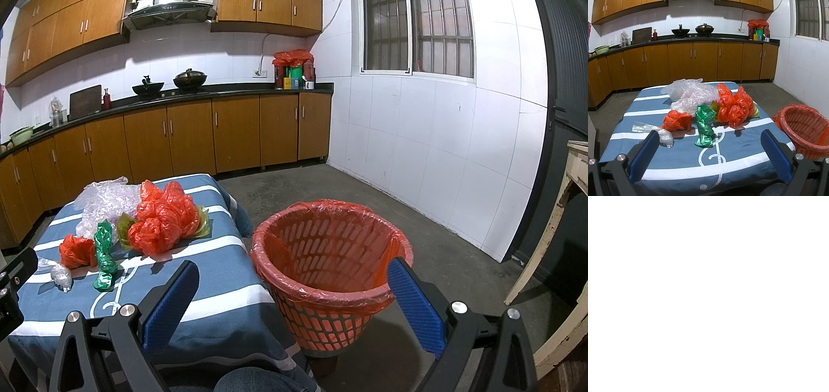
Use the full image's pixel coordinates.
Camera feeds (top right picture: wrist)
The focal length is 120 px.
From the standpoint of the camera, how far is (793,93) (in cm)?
166.9

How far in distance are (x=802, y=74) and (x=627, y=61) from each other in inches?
107.19

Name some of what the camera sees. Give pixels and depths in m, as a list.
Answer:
- green bag (704, 125): 0.332 m
- small red bag (677, 121): 0.333 m
- blue striped table (679, 158): 0.260 m
- large red bag (734, 107): 0.375 m

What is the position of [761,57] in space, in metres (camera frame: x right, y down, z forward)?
(0.929, -0.711, 1.919)

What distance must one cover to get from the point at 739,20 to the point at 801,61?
57.11 inches

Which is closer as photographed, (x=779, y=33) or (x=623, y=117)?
(x=623, y=117)

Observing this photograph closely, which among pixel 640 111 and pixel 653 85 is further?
pixel 653 85

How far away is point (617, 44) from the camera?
5.967 feet

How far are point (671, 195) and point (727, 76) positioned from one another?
1.924m

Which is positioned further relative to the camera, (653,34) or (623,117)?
(653,34)

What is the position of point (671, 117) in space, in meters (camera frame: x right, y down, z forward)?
(-0.107, 0.054, 0.335)

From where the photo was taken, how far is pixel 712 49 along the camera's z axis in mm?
1753

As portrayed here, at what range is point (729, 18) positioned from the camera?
79.74 inches

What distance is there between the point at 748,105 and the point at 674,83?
0.288 metres

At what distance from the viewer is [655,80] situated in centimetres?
181.9

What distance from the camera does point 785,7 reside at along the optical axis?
1364mm

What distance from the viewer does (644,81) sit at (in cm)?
178.4

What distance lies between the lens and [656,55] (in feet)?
5.405
